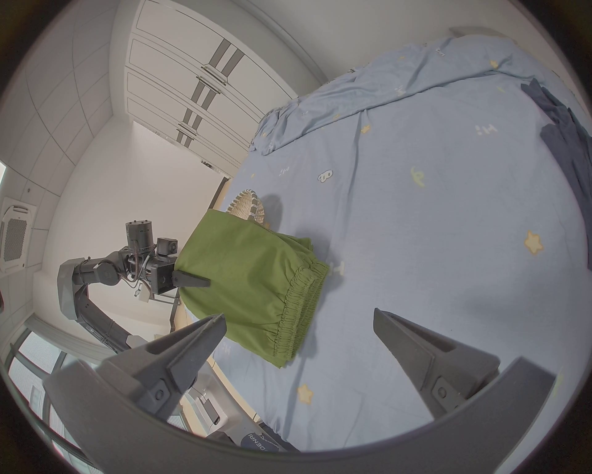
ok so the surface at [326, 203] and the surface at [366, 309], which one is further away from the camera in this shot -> I think the surface at [326, 203].
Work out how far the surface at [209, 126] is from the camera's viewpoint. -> Looks like 1.282 meters.
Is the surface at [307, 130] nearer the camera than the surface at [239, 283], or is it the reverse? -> the surface at [239, 283]
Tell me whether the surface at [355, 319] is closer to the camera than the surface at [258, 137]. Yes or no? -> Yes
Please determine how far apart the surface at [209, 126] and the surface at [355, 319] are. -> I'd say 1.885 meters.
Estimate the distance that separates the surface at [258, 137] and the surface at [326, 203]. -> Looks like 0.807 meters.
